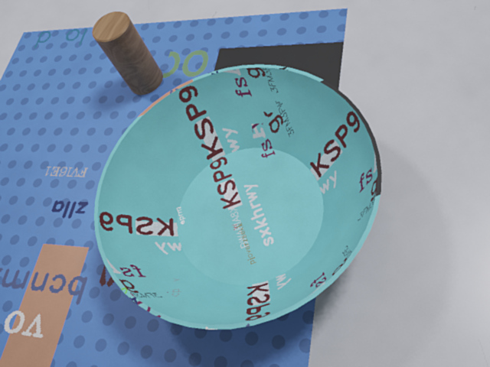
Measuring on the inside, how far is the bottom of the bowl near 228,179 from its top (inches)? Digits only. 1.8
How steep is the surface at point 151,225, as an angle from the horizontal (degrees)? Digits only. 49
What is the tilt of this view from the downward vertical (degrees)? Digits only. 32
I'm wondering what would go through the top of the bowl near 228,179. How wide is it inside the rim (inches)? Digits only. 6.6
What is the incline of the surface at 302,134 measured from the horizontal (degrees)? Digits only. 49
